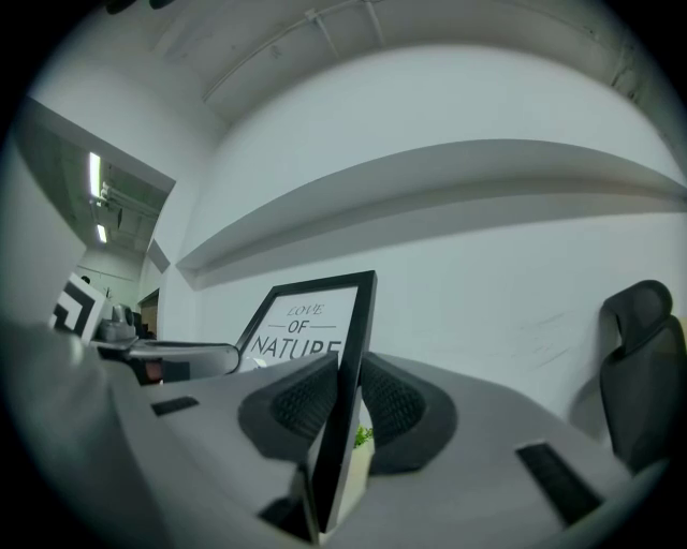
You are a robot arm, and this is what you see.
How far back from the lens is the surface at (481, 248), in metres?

0.342

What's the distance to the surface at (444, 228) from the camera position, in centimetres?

38.6

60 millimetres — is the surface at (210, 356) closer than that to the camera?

No

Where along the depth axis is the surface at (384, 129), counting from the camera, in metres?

0.329

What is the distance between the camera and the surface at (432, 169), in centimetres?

33.7

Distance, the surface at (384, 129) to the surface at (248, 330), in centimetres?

50.7

